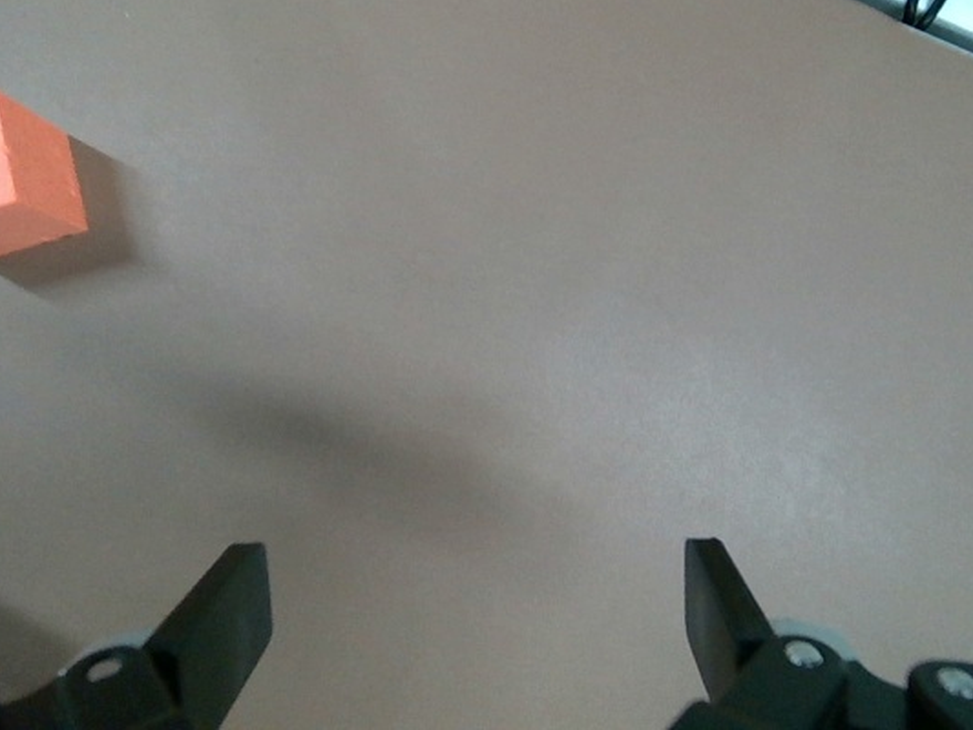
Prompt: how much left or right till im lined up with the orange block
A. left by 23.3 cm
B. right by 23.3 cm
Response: A

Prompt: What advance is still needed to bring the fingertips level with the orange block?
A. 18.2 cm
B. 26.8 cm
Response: A

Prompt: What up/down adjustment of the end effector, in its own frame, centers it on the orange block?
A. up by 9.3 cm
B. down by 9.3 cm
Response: A

